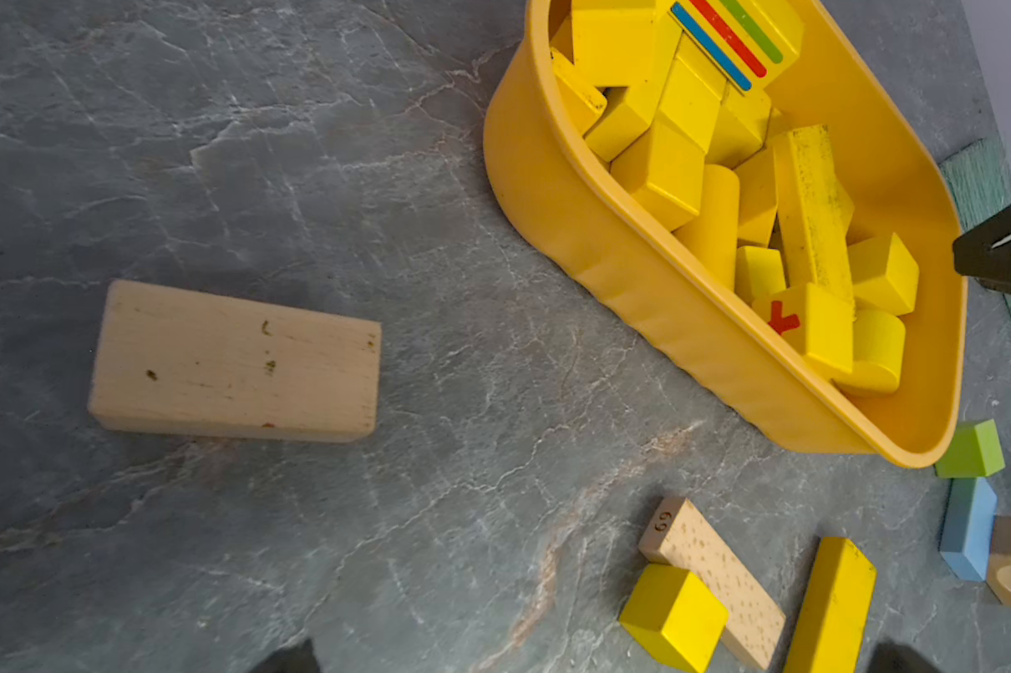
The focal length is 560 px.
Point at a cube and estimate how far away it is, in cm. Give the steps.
Position in the image: (677, 627)
Endpoints: (632, 595), (719, 639)
Span in the image = √((719 - 632)² + (639 - 595)²) = 97 px
True span ≈ 3.5 cm
Distance = focal length · true span / span in the image = 560 · 3.5 / 97 = 20.2 cm
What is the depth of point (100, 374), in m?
0.122
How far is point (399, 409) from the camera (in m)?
0.185
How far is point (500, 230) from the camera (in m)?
0.217
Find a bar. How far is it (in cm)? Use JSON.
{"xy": [822, 650], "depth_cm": 25.5}
